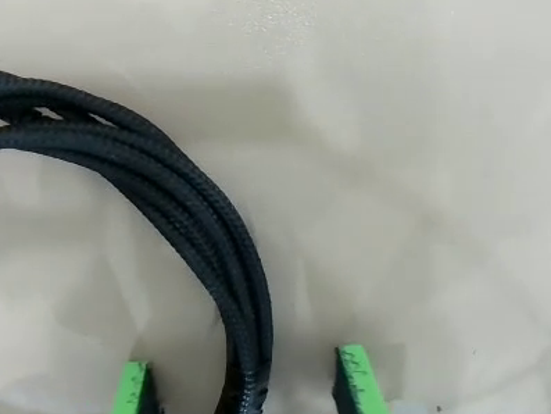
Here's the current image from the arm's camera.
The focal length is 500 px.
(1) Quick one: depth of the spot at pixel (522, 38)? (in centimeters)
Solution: 13.4 cm.
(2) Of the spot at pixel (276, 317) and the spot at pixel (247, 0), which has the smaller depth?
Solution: The spot at pixel (247, 0).
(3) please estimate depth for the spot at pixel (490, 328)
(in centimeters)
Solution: 16.3 cm.
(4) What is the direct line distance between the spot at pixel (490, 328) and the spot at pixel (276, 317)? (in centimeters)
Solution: 7.7 cm.
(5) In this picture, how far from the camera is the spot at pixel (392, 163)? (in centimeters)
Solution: 14.0 cm.
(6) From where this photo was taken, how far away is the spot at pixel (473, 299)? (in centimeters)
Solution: 15.8 cm.
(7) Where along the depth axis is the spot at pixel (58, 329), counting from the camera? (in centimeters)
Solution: 14.1 cm.
